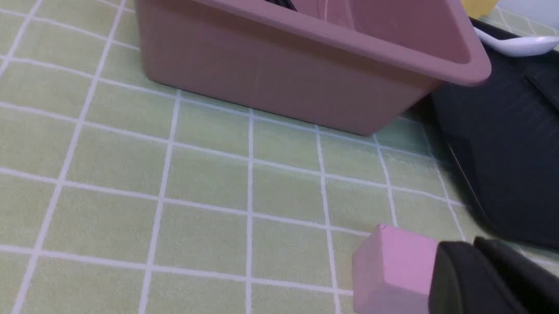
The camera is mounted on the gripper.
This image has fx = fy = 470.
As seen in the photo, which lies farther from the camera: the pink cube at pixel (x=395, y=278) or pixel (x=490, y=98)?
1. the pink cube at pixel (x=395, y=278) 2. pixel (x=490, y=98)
2.

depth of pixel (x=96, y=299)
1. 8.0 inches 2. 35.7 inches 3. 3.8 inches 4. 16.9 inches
1.

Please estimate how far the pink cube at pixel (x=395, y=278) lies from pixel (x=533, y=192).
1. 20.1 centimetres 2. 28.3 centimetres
1.

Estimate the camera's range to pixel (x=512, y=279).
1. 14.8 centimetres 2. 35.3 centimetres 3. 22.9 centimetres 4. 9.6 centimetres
4.

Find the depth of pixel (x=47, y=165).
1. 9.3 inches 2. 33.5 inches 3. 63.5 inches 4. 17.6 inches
1.

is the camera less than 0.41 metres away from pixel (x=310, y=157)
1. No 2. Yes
2.

